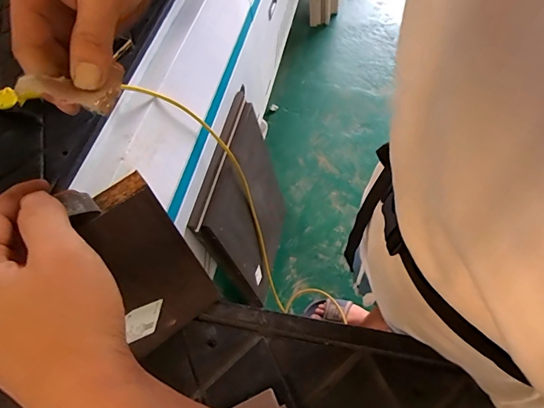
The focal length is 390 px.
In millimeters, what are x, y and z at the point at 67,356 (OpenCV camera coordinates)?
(-92, 69, 173)

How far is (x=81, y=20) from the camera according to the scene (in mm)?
241

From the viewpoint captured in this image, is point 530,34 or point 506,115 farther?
point 506,115

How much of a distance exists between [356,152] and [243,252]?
2.558 feet

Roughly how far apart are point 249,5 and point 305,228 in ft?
2.58

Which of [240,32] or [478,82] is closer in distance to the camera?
[478,82]

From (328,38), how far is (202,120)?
146.5 cm

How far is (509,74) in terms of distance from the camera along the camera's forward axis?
20.3cm

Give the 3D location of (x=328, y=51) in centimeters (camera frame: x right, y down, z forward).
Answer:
(29.0, -78.9, 200.8)

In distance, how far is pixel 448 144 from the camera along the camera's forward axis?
0.25m

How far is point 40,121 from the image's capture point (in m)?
0.67

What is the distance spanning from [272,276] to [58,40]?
1198mm

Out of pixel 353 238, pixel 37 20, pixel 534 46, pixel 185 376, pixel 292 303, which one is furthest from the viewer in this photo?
pixel 292 303

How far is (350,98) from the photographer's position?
182.5cm

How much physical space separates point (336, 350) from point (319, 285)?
942mm

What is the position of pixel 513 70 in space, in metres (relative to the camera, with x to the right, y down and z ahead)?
(0.123, -0.069, 0.200)

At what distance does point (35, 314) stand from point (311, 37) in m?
2.12

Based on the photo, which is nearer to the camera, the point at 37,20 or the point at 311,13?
the point at 37,20

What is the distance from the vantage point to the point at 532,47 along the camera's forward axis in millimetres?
187

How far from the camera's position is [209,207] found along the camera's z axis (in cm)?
90.6

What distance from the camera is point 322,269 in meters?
1.39

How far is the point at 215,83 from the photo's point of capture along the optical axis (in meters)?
0.92

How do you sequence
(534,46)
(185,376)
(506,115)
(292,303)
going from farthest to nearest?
(292,303)
(185,376)
(506,115)
(534,46)
